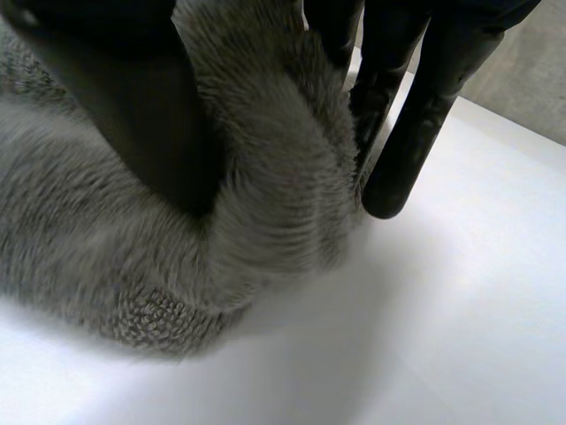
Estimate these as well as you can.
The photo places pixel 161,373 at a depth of 23 centimetres.
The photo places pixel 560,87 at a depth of 49 centimetres.
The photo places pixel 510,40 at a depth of 52 centimetres.
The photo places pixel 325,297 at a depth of 29 centimetres.
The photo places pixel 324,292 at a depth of 29 centimetres.
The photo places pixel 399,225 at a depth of 35 centimetres.
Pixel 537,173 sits 44 centimetres from the camera.
